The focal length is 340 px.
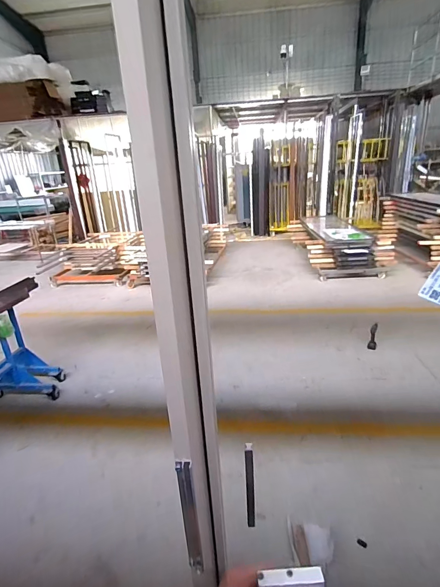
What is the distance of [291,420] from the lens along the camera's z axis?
2271 millimetres

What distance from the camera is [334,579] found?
1.47 m

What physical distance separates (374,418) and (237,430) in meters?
0.94

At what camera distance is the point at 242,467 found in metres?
2.03

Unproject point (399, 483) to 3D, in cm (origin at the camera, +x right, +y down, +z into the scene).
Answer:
(99.3, 105.2, 187.3)

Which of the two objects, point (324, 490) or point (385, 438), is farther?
point (385, 438)

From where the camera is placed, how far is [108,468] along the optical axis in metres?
2.17

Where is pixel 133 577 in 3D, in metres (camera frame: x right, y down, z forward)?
(-0.407, 1.335, 1.591)

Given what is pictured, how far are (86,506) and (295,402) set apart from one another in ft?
4.71

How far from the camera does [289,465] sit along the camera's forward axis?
1996 mm

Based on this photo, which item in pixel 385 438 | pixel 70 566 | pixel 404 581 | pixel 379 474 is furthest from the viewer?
pixel 385 438

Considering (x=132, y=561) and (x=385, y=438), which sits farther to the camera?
(x=385, y=438)

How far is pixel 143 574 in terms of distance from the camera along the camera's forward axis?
1.60m

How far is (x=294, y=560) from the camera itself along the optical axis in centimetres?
154.2

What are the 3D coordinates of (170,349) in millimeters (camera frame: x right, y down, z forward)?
(-46, 52, 317)

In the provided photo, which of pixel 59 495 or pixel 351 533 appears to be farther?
pixel 59 495

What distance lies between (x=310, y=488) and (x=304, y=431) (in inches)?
14.94

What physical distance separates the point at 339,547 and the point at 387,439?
788 mm

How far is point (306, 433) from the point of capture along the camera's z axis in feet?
7.13

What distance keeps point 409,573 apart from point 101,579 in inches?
55.39

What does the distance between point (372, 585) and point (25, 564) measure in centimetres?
162.6

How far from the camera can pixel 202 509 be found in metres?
0.51

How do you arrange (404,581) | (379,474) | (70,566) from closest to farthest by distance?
1. (404,581)
2. (70,566)
3. (379,474)
